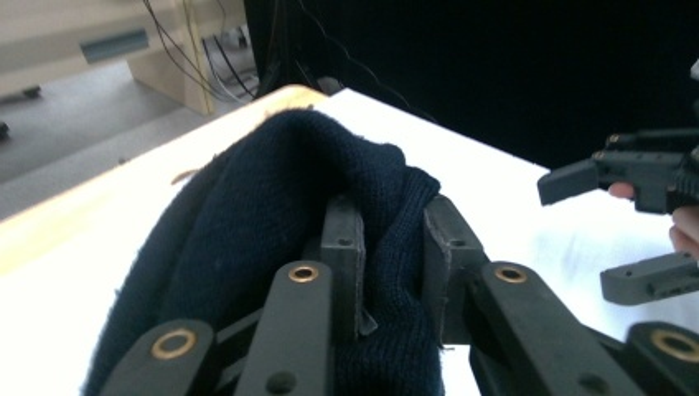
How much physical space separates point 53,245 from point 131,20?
1.20 metres

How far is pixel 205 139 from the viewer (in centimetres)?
44.4

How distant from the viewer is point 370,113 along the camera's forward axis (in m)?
0.47

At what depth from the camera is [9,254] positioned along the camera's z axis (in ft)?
1.00

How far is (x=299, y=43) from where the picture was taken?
4.433ft

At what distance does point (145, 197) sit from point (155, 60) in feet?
5.00

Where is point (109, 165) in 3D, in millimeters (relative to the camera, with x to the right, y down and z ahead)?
(-888, -119, 1309)

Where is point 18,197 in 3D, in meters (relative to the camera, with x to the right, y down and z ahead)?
(-1.091, -0.003, 1.168)

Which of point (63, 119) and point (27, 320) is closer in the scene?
point (27, 320)

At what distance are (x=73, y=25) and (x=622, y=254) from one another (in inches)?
57.25

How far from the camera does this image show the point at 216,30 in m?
1.46

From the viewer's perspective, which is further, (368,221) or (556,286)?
(556,286)

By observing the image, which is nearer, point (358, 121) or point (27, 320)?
point (27, 320)

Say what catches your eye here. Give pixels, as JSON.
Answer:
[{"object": "garment", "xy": [272, 188]}]

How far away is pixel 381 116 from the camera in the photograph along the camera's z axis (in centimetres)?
47.1

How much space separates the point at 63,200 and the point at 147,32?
1164mm

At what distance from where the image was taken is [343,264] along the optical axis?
0.08 m

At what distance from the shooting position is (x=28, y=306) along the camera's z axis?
251mm
